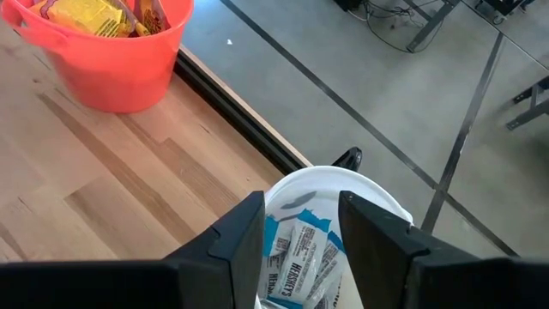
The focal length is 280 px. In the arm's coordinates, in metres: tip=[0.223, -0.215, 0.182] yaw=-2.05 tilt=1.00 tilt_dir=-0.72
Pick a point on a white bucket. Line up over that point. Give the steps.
White bucket: pixel (377, 193)
Spot straight below the gripper: (220, 283)
Offset right in the image ~ 0.106 m
Offset up in the image ~ 0.060 m
Image right, in the arm's axes = (cos(yaw), sin(yaw)) = (cos(-2.05), sin(-2.05)) = (-0.461, -0.887)
Image up, in the arm's axes = (-sin(yaw), cos(yaw)) = (0.887, -0.461)
Move = offset right * image right + offset up * image up = 0.106 * (-0.461, -0.887) + 0.060 * (0.887, -0.461) = (0.004, -0.122) m
Goal = tip + move = (0.223, -0.215) + (0.004, -0.122) = (0.227, -0.337) m
Distance to move = sqrt(0.004**2 + (-0.122)**2) = 0.122 m
Lined up already (within 0.02 m)? 0.122 >= 0.02, so no
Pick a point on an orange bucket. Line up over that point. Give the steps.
Orange bucket: pixel (111, 60)
Spot straight below the gripper: (220, 283)
Offset right in the image ~ -0.128 m
Offset up in the image ~ 0.150 m
Image right, in the arm's axes = (cos(yaw), sin(yaw)) = (cos(-2.05), sin(-2.05)) = (-0.461, -0.887)
Image up, in the arm's axes = (-sin(yaw), cos(yaw)) = (0.887, -0.461)
Move = offset right * image right + offset up * image up = -0.128 * (-0.461, -0.887) + 0.150 * (0.887, -0.461) = (0.192, 0.044) m
Goal = tip + move = (0.223, -0.215) + (0.192, 0.044) = (0.415, -0.171) m
Distance to move = sqrt(0.192**2 + 0.044**2) = 0.197 m
Lined up already (within 0.02 m)? 0.197 >= 0.02, so no
